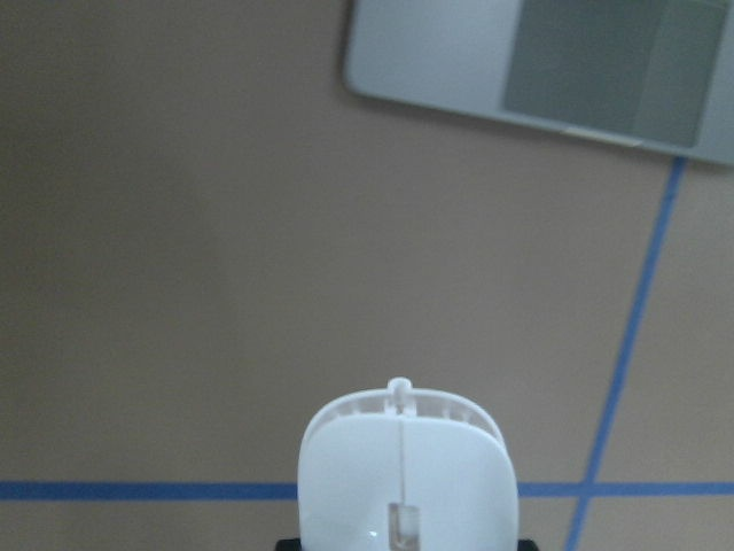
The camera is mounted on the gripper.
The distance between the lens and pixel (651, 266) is 0.33 m.
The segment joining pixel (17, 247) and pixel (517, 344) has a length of 0.26 m.
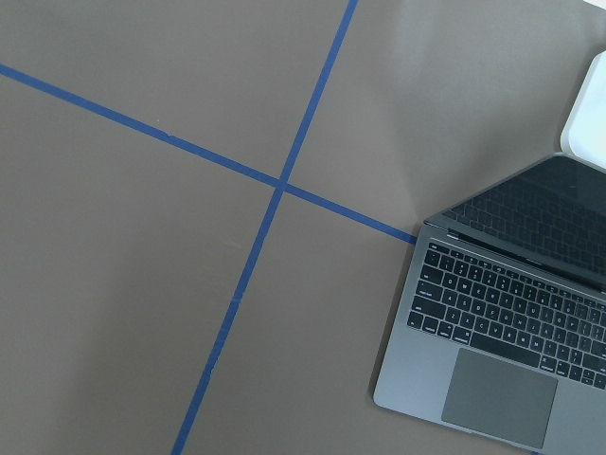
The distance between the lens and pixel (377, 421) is 0.50 m.
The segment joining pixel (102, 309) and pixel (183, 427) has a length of 0.15 m.
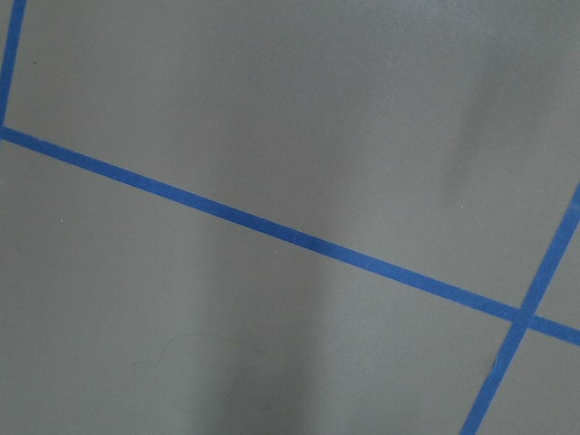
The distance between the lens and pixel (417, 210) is 0.28 m.
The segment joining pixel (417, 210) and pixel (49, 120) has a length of 0.27 m.
